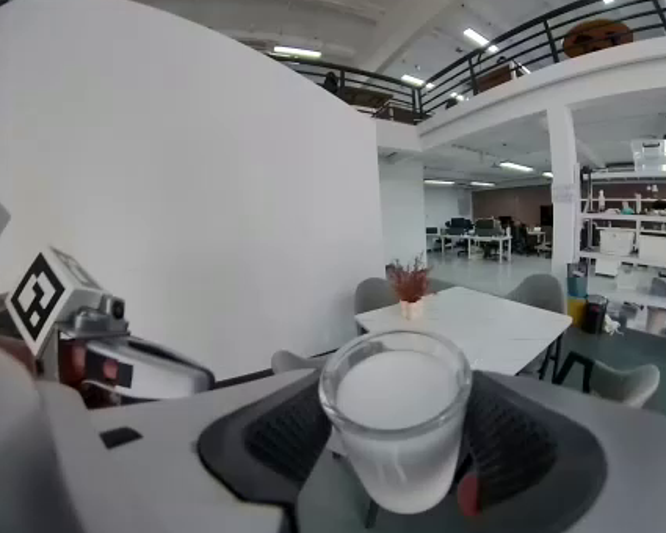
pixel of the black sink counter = Not in view.
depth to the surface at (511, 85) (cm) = 179
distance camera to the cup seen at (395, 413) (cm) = 8
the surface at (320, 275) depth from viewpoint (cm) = 170
